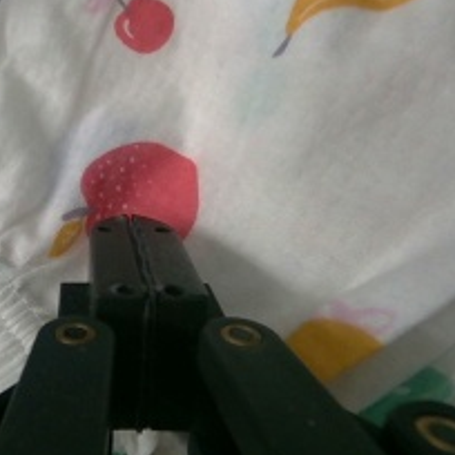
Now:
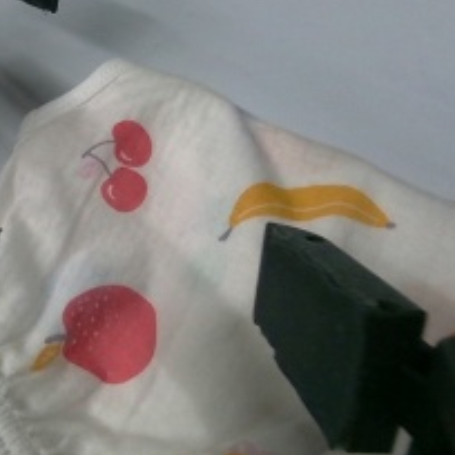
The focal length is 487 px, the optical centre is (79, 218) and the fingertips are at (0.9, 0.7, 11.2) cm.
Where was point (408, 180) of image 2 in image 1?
out of view
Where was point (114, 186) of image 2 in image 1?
[131, 21]
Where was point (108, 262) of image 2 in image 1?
[132, 115]
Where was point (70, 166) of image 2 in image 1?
out of view
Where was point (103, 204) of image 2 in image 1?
[120, 45]
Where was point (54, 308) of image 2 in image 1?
[70, 178]
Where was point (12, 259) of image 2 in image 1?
[11, 122]
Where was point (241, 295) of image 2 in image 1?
[311, 113]
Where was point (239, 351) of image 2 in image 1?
[314, 189]
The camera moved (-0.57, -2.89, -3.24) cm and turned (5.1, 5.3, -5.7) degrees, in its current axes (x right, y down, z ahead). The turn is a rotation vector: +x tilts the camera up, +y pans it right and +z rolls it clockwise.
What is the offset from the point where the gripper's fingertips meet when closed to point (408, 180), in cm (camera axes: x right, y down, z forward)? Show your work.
Match in image 1: out of view, so can't triangulate
Depth ~ 14.6 cm
Right of the camera = (x - centre x) * depth / focal length = (408 - 79) * 14.6 / 487 = 9.9 cm
Down from the camera = (y - centre y) * depth / focal length = (180 - 218) * 14.6 / 487 = -1.1 cm
Offset = (right, down, depth) - fingertips = (9.9, -1.1, 14.6) - (0.9, 0.7, 11.2) = (9.0, -1.8, 3.4) cm
Between the fingers? no
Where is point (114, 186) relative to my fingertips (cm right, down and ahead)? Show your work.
Match in image 1: (131, 21)
Lens distortion: small
Without the rotation = (131, 21) rotated by (-5.1, -5.3, 5.7) degrees = (101, 75)
Shift in y = 75 - 186 = -111 px
Pixels from centre = 75 - 218 = -143 px
Depth = (focal length * move down - pixels from centre * move ahead) / shift = (487 * (-2.89) - (-143) * (-3.24)) / (-111) = (-1407.43 - 463.32) / (-111) = -1870.75 / (-111) = 16.9 cm
Right of the camera = (x - centre x) * depth / focal length = (114 - 79) * 16.9 / 487 = 1.2 cm
Down from the camera = (y - centre y) * depth / focal length = (186 - 218) * 16.9 / 487 = -1.1 cm
Offset = (right, down, depth) - fingertips = (1.2, -1.1, 16.9) - (0.9, 0.7, 11.2) = (0.3, -1.8, 5.7) cm
Between the fingers? no
